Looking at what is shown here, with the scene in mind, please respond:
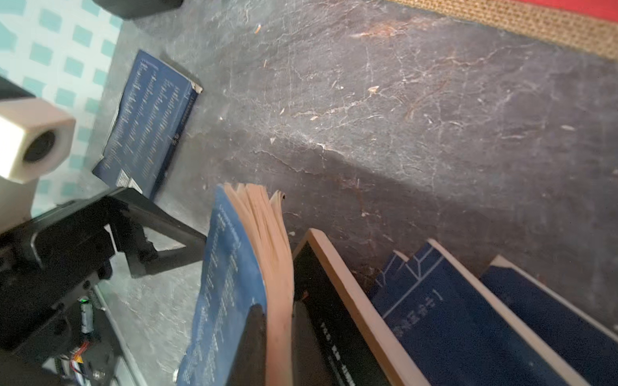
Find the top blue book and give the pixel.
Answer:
(228, 281)

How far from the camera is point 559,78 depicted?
137 millimetres

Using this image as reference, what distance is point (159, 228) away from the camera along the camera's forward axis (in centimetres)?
17.3

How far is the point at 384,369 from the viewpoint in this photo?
122 mm

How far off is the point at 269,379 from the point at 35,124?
0.141 metres

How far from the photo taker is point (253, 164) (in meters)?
0.235

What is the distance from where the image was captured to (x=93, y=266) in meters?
0.174

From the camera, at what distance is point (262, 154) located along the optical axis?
231 mm

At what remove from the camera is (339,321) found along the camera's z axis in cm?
14.1

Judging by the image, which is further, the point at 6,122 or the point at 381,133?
the point at 381,133

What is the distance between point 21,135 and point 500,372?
0.216m

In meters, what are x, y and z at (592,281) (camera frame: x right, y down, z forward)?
(0.118, 0.034, 0.128)

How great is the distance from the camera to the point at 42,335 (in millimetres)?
137

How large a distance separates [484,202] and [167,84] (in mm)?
340

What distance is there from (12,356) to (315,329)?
0.127 m

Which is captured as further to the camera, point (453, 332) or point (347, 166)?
point (347, 166)

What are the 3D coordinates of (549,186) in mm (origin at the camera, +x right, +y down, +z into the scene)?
(111, -4, 136)

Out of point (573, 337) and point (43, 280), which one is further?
point (43, 280)
